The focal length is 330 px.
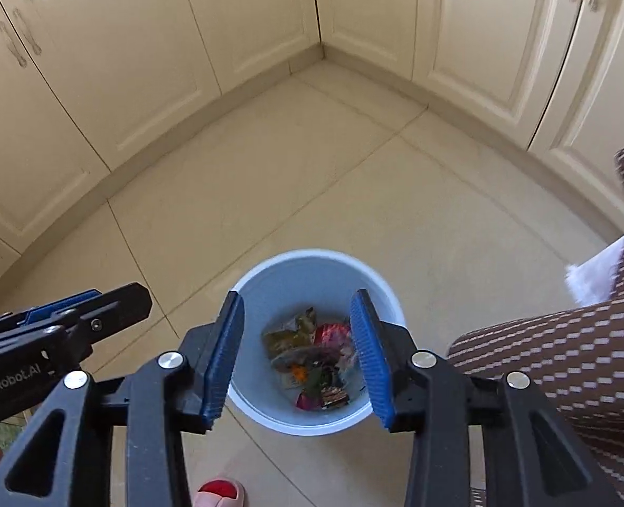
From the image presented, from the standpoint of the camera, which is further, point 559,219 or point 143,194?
point 143,194

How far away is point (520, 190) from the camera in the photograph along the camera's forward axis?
0.75m

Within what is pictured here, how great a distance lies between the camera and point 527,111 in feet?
2.03

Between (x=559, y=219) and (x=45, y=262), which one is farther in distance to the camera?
(x=45, y=262)

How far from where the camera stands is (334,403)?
22.00 inches

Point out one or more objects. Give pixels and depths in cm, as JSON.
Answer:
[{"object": "pale blue bin", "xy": [257, 281], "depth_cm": 45.3}]

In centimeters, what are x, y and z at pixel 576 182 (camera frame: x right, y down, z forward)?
(67.8, -15.5, 61.3)

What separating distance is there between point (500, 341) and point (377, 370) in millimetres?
218

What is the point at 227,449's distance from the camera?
558 mm

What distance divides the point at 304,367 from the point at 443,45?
2.736 feet

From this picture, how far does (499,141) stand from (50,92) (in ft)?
3.95

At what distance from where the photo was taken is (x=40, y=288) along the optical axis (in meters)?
0.77

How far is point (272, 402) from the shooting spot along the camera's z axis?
48.3cm

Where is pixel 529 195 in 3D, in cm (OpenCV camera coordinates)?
(59.7, -13.9, 73.7)

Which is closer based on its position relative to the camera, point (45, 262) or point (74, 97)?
point (74, 97)

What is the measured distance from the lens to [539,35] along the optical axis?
1.470 ft

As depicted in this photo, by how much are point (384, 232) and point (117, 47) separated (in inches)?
32.02

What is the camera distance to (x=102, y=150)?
76.1cm
